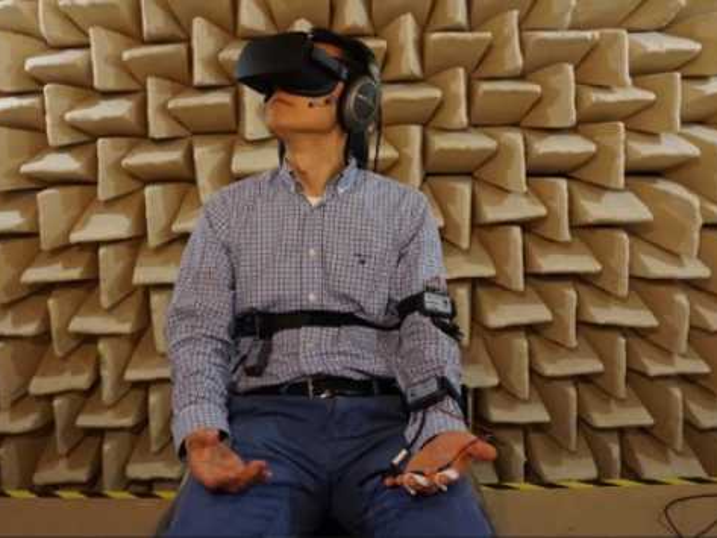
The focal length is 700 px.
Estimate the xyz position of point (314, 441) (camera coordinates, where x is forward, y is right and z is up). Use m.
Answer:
(1.35, -0.09, -0.34)

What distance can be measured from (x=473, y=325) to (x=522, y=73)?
744 millimetres

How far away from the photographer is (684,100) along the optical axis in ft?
6.66

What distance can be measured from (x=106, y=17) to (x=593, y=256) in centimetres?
153

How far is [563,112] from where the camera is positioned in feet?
6.35

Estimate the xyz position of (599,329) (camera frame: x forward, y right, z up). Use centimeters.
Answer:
(213, 72, -18)

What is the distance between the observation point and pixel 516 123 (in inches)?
80.0

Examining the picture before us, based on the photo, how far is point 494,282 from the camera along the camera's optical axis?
208 cm

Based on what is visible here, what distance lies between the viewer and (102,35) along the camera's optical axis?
1881mm

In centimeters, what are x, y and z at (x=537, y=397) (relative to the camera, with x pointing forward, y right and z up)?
(212, 53, -39)

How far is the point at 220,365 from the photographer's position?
1408 millimetres

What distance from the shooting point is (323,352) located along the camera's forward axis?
1.43 m

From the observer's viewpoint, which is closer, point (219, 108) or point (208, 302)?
point (208, 302)

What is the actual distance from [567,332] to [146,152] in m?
1.31

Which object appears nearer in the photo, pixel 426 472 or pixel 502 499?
pixel 426 472

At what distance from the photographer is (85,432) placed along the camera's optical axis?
7.06 feet

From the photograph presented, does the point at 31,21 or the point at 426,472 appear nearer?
the point at 426,472

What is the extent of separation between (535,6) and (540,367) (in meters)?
1.02

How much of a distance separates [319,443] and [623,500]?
37.1 inches

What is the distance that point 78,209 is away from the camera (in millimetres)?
2002

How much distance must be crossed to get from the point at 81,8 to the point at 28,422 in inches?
48.2
